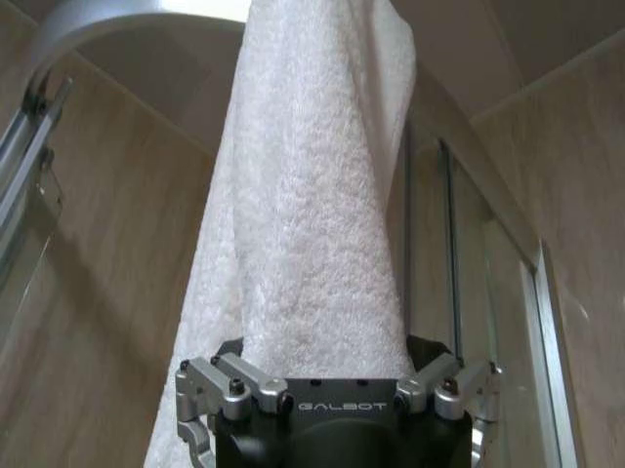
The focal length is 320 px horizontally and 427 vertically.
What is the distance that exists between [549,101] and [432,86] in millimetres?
501

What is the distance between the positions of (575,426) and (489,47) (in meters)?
0.580

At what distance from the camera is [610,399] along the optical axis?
20.57 inches

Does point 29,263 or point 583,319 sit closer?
point 583,319

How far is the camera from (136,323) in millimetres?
904

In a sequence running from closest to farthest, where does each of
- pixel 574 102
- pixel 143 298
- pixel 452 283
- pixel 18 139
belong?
pixel 452 283
pixel 18 139
pixel 574 102
pixel 143 298

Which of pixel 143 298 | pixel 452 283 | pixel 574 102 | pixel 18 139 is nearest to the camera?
pixel 452 283

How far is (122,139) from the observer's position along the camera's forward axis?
0.966 metres

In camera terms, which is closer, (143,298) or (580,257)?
(580,257)

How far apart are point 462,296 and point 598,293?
39.5 centimetres

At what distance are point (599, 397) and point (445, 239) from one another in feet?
1.304

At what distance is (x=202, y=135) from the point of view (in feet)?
3.495

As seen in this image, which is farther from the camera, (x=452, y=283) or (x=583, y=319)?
(x=583, y=319)

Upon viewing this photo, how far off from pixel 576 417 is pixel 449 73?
1.902 feet

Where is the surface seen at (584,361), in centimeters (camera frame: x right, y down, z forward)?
(47.5, 16.2, 56.0)

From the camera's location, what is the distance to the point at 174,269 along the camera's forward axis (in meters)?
1.002

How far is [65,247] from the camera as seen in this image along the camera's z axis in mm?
825

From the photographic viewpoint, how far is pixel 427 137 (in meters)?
0.434

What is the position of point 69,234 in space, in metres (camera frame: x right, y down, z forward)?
(-0.645, -0.008, 0.836)

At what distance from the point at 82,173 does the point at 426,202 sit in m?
0.918

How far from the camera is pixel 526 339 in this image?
60.9 cm

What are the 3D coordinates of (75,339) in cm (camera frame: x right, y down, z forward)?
(-60.7, 19.2, 80.6)

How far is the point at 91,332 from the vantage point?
830mm
